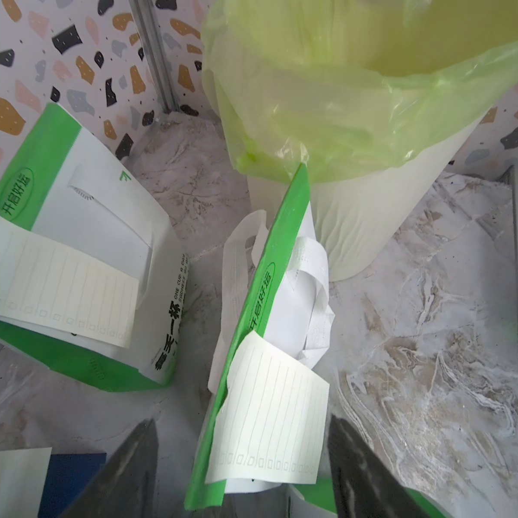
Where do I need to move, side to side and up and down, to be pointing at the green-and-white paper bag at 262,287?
right: 0.4 inches; up: 0.1 inches
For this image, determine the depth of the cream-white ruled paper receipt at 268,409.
6.8 inches
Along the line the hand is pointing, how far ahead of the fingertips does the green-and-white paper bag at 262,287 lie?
3.3 inches
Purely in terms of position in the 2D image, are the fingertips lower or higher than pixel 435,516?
higher
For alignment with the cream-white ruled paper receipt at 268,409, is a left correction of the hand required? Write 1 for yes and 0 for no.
0
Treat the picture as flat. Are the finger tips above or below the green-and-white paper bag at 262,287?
below
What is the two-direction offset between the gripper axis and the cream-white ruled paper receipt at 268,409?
right: 0.5 inches; down: 2.3 inches
